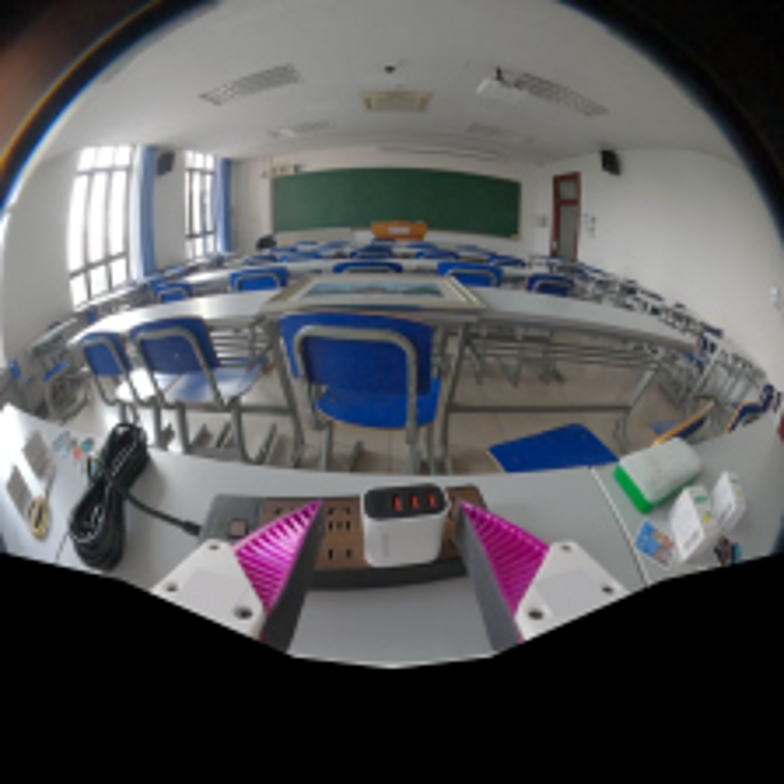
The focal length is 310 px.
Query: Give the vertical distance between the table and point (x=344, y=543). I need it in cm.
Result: 3.1
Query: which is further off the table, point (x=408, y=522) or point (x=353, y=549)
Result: point (x=408, y=522)
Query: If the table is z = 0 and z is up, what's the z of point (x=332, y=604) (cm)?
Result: 0.0
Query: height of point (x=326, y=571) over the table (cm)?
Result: 2.8
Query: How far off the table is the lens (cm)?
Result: 22.1
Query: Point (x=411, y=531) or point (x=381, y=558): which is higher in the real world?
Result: point (x=411, y=531)
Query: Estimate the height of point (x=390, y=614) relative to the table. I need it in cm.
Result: 0.0
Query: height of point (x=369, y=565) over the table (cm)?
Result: 3.1
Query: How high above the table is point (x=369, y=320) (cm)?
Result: 2.2
